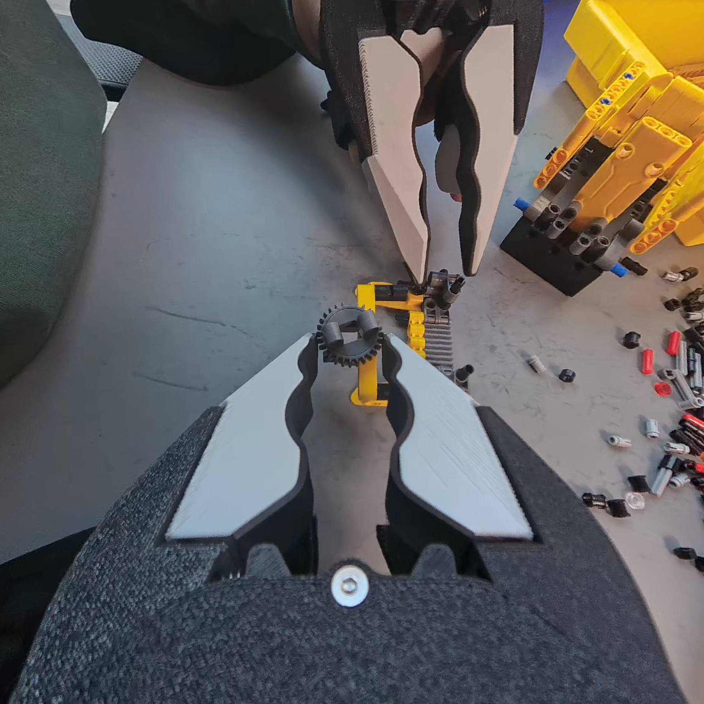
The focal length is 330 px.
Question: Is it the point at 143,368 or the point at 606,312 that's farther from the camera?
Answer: the point at 606,312

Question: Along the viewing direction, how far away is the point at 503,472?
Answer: 73 millimeters

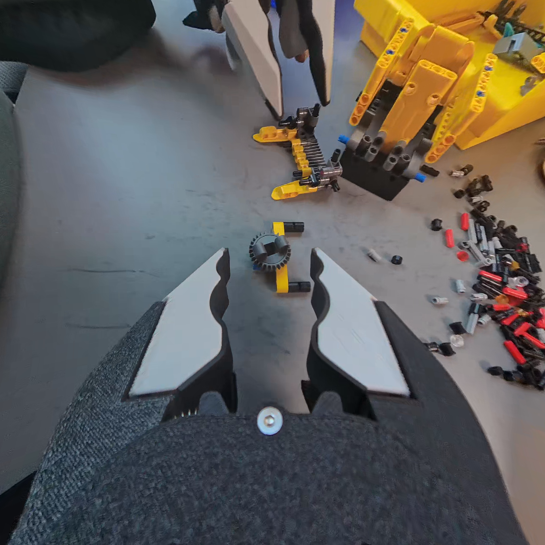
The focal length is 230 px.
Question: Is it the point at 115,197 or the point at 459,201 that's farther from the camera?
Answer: the point at 459,201

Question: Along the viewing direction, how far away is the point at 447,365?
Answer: 160 millimeters

